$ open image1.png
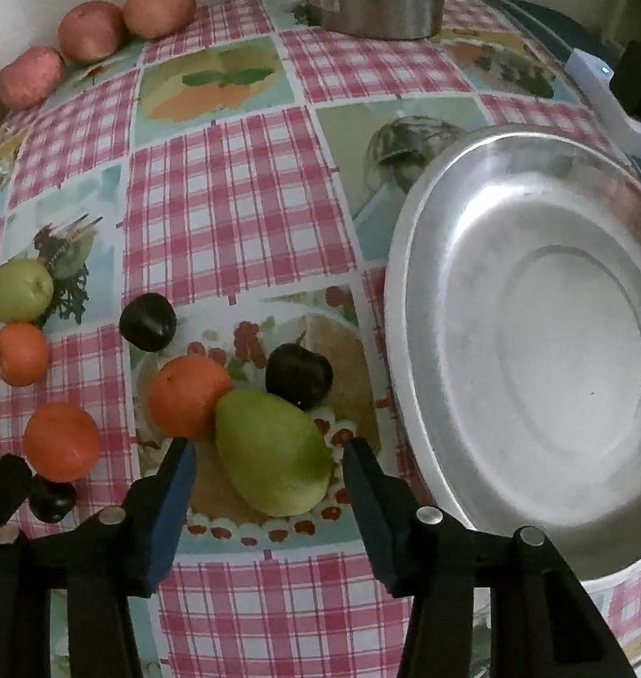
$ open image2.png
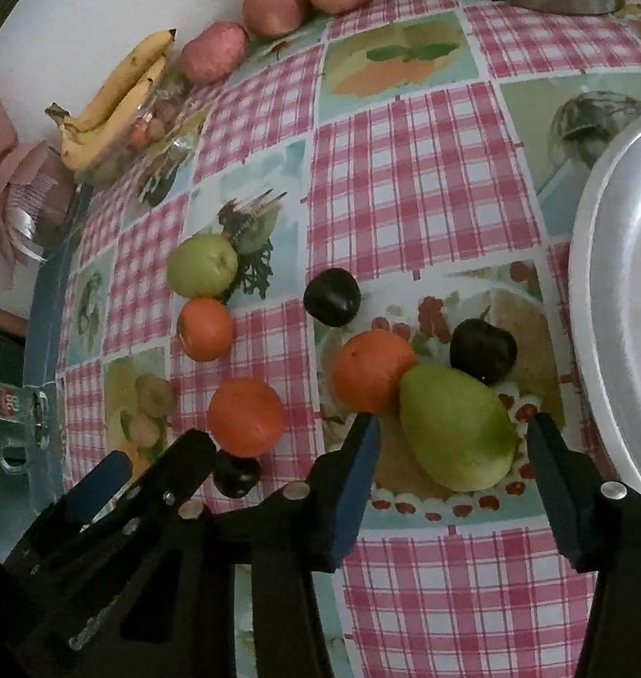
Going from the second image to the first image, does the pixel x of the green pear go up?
no
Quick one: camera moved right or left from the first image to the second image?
left
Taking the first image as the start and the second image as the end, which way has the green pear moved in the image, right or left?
right
